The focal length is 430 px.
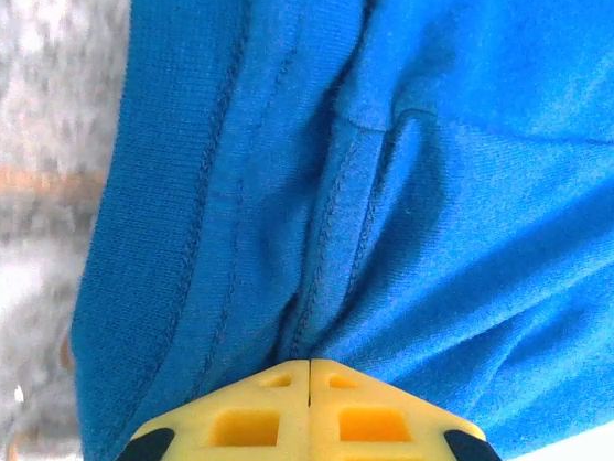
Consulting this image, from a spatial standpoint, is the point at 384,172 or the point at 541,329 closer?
the point at 384,172

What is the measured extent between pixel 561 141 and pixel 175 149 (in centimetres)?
8.3

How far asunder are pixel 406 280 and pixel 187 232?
0.045 metres

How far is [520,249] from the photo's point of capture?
10.1 cm

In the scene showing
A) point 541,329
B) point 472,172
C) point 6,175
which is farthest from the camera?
point 541,329

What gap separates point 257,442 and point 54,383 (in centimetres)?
4.0

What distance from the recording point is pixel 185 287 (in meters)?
0.080

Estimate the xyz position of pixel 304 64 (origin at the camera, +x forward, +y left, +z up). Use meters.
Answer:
(0.076, 0.000, 0.030)

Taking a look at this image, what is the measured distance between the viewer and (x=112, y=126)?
71mm

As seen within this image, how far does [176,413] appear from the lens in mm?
68

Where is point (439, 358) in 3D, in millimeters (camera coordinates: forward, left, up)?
(105, -32, -31)

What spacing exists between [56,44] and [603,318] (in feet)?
0.454

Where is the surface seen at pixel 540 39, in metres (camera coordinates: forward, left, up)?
(0.089, -0.049, 0.040)

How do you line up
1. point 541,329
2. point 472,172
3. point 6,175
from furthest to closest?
1. point 541,329
2. point 472,172
3. point 6,175

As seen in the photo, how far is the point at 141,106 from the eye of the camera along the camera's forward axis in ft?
0.233

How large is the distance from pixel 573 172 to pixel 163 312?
3.75 inches

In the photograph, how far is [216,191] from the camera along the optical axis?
0.257 ft

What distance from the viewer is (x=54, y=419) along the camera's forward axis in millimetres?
81

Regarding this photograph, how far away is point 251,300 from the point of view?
0.085 m

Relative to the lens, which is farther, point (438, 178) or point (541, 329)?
point (541, 329)

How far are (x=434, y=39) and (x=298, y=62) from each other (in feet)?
0.092

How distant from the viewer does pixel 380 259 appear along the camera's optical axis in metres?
0.091
